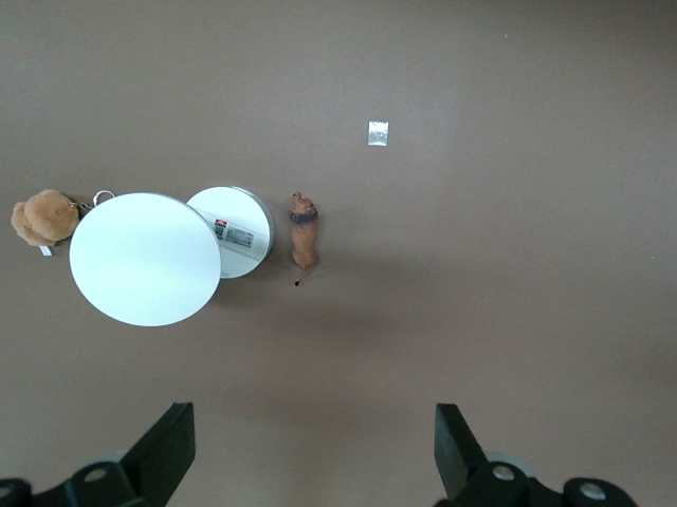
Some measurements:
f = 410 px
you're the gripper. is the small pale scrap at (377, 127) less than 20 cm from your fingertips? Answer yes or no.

no

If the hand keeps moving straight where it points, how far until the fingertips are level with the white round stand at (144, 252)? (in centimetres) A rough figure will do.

about 18 cm

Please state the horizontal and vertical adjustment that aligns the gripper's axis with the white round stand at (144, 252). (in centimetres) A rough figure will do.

left: 15 cm, up: 5 cm

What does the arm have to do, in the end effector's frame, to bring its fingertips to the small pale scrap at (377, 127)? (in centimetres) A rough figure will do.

right: 5 cm, up: 20 cm, forward: 38 cm

